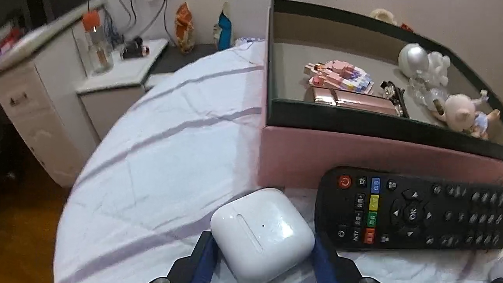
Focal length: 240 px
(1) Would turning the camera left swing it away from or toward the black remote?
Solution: away from
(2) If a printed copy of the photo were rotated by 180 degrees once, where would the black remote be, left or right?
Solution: left
